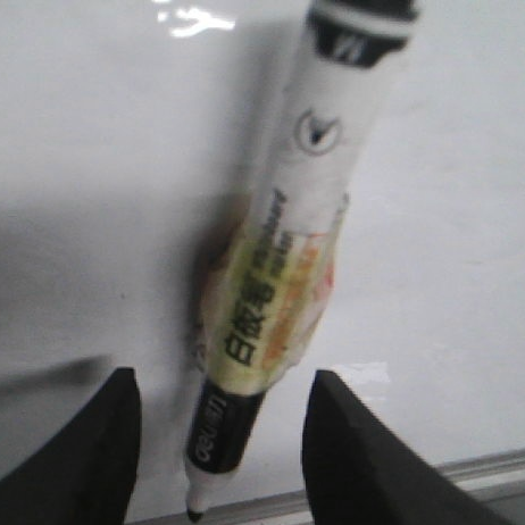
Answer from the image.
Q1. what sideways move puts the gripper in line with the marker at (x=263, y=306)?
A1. Roughly 0.7 cm right for the marker at (x=263, y=306).

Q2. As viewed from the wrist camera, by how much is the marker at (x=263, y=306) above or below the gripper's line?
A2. 2.5 cm up in the tool frame.

